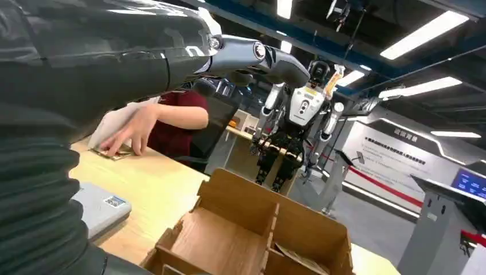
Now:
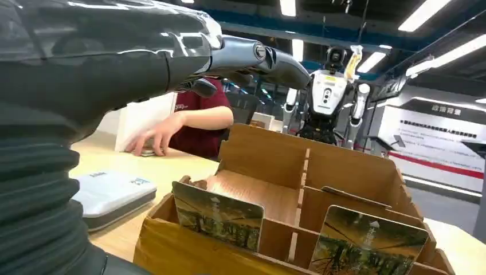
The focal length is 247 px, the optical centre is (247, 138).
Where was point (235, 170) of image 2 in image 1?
[210, 208]
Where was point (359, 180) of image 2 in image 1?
[316, 236]
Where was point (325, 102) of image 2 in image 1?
[301, 113]
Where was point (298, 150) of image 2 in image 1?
[269, 202]
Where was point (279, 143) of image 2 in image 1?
[254, 193]
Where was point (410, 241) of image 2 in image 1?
out of view
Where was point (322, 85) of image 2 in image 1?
[302, 96]
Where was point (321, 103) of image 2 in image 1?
[297, 113]
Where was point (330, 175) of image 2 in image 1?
[292, 228]
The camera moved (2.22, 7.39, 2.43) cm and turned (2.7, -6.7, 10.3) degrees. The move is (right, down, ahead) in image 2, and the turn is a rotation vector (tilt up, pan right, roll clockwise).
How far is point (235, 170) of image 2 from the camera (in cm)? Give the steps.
In image 1: (210, 208)
Lens distortion: small
Corrected for the turn = (210, 208) rotated by (-2.7, 6.7, -10.3) degrees = (253, 223)
Disparity in y = 223 - 170 = 53 px
Pixels from centre = 223 - 138 = 85 px
Depth = (focal length * move down - pixels from centre * move ahead) / disparity = (247 * 7.39 - 85 * 2.43) / 53 = (1825.33 - 206.55) / 53 = 1618.78 / 53 = 30.5 cm
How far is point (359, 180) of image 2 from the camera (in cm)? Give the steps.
In image 1: (316, 236)
Lens distortion: small
Corrected for the turn = (316, 236) rotated by (-2.7, 6.7, -10.3) degrees = (369, 237)
Disparity in y = 237 - 180 = 57 px
Pixels from centre = 237 - 138 = 99 px
Depth = (focal length * move down - pixels from centre * move ahead) / disparity = (247 * 7.39 - 99 * 2.43) / 57 = (1825.33 - 240.57) / 57 = 1584.76 / 57 = 27.8 cm
